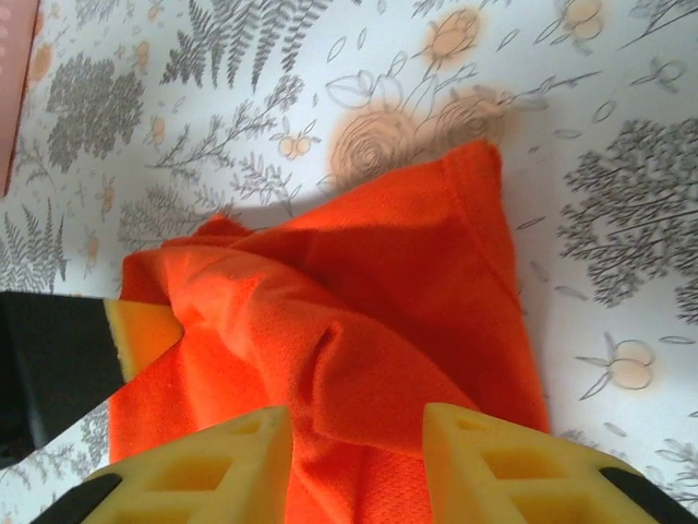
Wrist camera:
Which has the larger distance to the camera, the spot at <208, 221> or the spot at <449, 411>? the spot at <208, 221>
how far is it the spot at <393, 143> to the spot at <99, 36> about 261 mm
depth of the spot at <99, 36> about 303 mm
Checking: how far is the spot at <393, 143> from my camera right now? about 176 mm
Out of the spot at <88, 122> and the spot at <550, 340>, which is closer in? the spot at <550, 340>
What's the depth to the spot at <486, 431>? about 76 mm
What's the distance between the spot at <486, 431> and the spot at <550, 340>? about 77 mm
